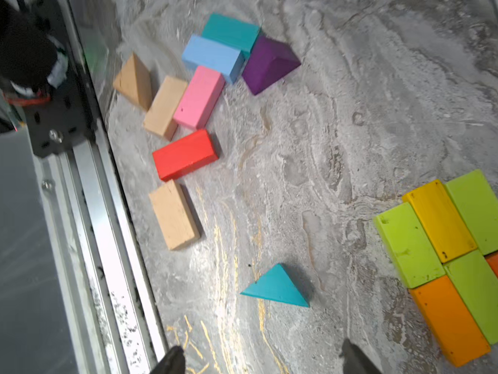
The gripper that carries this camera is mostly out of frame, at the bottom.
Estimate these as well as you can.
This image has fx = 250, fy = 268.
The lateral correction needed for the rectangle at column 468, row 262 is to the right.
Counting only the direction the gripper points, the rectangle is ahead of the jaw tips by 10.1 cm.
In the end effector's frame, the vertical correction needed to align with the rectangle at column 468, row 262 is 3.0 cm down.
